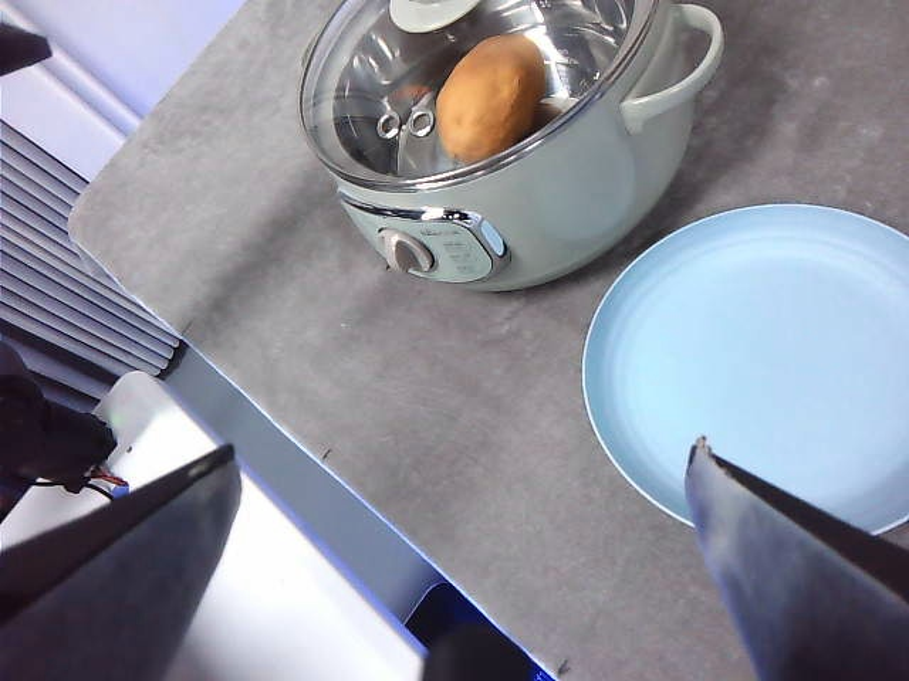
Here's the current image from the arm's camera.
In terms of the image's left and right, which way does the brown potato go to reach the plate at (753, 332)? right
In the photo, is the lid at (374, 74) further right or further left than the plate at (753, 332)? left
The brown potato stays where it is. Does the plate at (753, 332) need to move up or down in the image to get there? up
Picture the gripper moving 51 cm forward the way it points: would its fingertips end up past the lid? yes
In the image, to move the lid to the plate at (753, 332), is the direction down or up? down
